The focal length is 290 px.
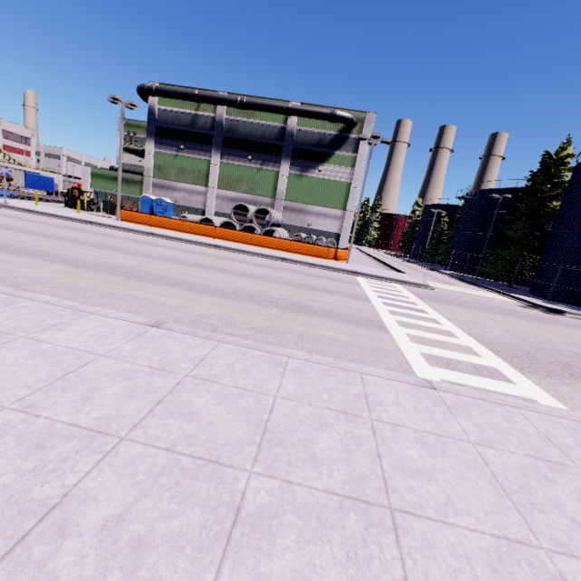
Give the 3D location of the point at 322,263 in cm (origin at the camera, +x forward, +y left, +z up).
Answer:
(2140, -234, 201)

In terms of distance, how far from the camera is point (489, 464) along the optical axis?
3288 millimetres

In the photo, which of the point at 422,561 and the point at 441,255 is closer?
the point at 422,561

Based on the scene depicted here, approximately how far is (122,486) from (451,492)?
2944 millimetres

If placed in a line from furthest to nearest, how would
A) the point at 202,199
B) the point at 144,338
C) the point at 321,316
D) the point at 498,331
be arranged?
1. the point at 202,199
2. the point at 498,331
3. the point at 321,316
4. the point at 144,338

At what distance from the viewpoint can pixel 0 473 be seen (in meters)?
2.22

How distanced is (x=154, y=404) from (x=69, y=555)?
1534mm

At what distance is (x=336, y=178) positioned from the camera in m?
31.9

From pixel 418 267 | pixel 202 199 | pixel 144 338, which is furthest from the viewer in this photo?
pixel 418 267

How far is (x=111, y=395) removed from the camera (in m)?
3.29

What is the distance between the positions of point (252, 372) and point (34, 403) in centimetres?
247

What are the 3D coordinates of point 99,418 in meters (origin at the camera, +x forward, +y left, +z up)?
(2.93, 1.92, -1.29)

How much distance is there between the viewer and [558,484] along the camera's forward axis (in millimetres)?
3170

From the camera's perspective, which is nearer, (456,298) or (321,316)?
(321,316)

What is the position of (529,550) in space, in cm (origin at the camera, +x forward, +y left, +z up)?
(236, -194, -211)

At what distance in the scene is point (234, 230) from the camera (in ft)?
82.3

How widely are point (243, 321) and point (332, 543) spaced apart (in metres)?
5.38

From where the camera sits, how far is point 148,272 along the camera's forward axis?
34.2 feet

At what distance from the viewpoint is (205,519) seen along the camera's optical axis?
2.15 m

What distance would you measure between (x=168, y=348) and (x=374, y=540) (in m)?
3.64

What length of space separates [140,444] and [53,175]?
9958 centimetres

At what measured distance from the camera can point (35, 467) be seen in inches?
90.9

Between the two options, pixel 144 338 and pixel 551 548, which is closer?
pixel 551 548
